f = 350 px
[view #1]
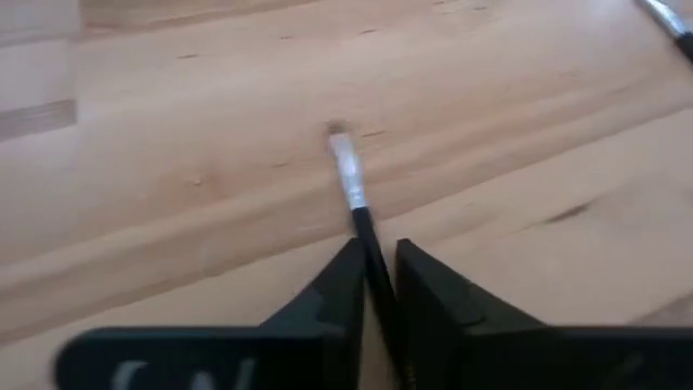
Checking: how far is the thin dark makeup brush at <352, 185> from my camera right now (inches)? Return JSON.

{"result_in": 4}

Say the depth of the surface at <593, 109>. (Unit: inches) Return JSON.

{"result_in": 5}

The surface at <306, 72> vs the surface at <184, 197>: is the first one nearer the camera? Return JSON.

{"result": false}

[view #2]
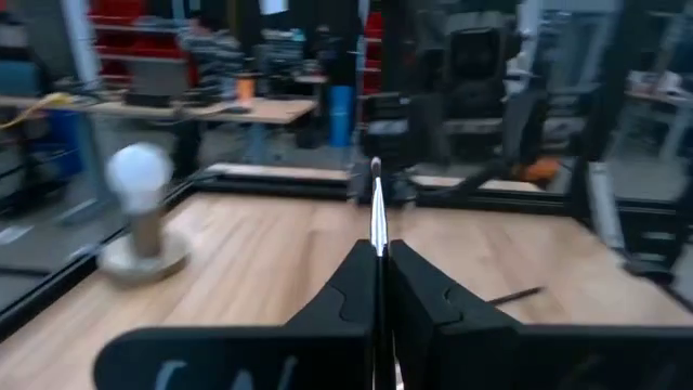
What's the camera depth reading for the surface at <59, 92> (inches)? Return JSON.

{"result_in": 80}

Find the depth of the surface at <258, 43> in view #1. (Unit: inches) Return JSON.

{"result_in": 5}

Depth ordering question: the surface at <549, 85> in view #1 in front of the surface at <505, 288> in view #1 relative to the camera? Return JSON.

{"result": false}

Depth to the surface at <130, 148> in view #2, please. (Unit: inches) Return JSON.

{"result_in": 16}

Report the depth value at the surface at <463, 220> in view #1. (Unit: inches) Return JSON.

{"result_in": 4}

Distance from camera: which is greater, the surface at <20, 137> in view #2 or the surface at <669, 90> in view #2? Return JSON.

{"result": "surface at <669, 90> in view #2"}

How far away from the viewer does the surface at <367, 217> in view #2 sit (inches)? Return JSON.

{"result_in": 24}

